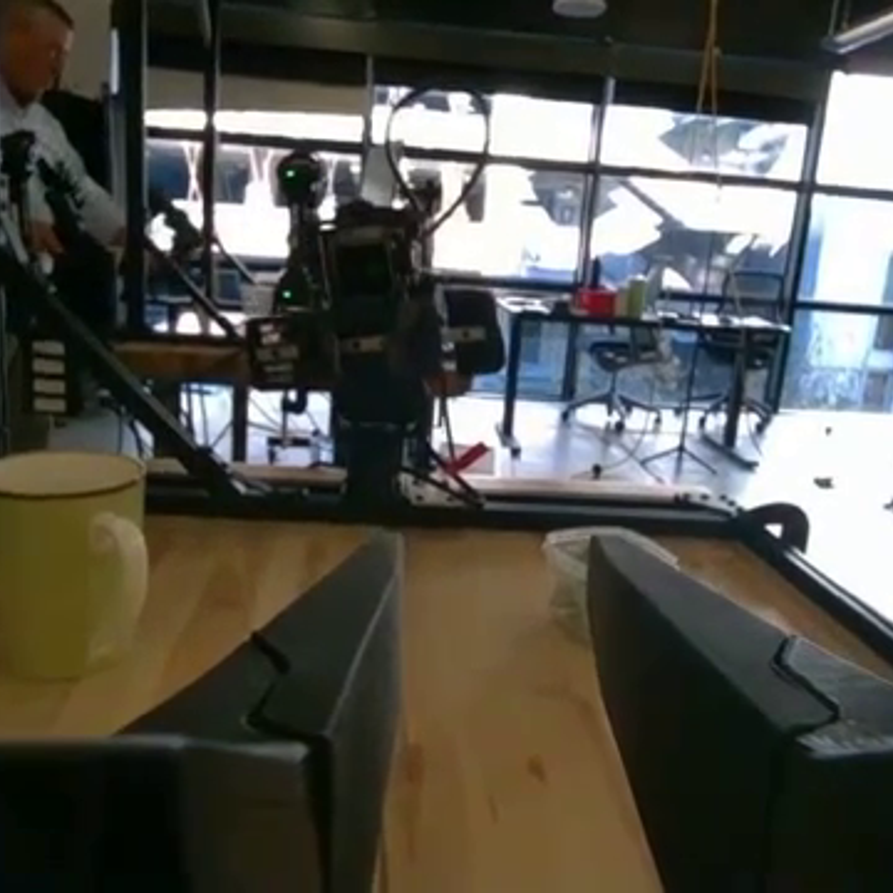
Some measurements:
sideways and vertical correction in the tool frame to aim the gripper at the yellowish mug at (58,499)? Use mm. 216 mm left, 128 mm down
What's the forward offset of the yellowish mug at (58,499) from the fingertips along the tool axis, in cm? 30.3 cm
